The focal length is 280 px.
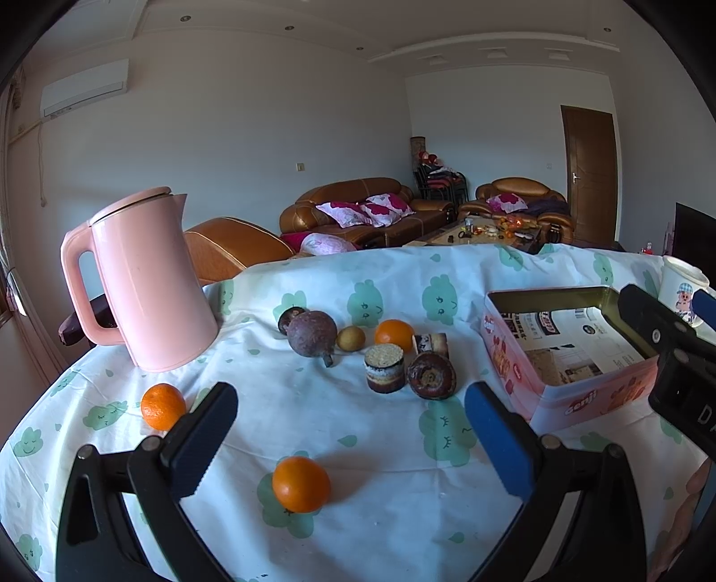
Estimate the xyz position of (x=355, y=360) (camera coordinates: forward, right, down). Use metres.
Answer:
(0.272, 0.005, 0.054)

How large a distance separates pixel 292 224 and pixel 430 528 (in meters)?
2.622

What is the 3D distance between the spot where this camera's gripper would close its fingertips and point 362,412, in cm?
9.4

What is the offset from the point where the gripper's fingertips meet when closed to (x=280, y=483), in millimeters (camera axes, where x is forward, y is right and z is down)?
(1, -40, 68)

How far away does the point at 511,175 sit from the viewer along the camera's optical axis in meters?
3.340

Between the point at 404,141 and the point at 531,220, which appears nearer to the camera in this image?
the point at 531,220

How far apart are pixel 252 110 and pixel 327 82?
122.3 centimetres

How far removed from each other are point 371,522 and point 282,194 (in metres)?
2.842

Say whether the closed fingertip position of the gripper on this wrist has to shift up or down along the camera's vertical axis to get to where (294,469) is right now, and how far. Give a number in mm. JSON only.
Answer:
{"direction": "down", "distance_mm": 60}

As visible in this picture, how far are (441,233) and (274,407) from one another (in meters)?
1.967

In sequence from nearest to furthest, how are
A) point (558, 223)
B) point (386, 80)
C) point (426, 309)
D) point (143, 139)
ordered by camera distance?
1. point (426, 309)
2. point (143, 139)
3. point (558, 223)
4. point (386, 80)

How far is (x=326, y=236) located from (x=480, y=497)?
1.432 meters

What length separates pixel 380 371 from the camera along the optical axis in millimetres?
217

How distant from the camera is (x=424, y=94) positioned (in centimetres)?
353.7

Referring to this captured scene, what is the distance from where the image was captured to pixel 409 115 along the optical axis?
3.902m

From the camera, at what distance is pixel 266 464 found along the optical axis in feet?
0.555

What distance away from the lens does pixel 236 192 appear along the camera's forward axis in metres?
2.195

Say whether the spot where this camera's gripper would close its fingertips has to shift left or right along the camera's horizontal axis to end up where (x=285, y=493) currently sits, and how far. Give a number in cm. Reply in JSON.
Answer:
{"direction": "left", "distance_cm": 3.6}

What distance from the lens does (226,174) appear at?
2070mm

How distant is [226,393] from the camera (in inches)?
3.63

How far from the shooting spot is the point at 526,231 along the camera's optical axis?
177.7 centimetres

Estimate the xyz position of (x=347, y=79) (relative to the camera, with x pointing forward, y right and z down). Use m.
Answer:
(2.763, -0.028, -3.055)

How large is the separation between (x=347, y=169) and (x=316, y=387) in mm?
3406

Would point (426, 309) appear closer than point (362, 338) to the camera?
No

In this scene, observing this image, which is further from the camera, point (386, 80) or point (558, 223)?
point (386, 80)

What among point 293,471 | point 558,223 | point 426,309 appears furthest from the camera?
point 558,223

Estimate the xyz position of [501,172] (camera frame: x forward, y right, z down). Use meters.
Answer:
(3.421, 2.357, -2.091)
